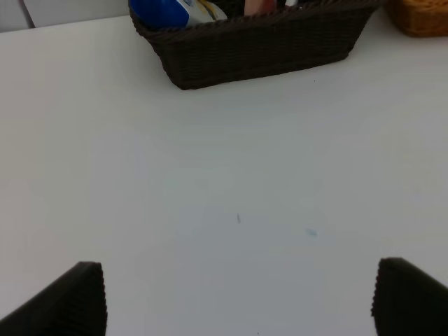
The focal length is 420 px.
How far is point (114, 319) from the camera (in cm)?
37.1
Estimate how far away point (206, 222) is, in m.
0.424
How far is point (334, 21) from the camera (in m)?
0.486
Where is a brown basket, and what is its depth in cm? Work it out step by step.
Pixel: (306, 35)
Opposite edges: (154, 50), (364, 25)
Size in pixels = √((364 - 154)² + (50 - 25)²) = 211 px
True size ≈ 24.7 cm
Depth = focal length · true size / size in pixels = 420 · 24.7 / 211 = 49.2 cm
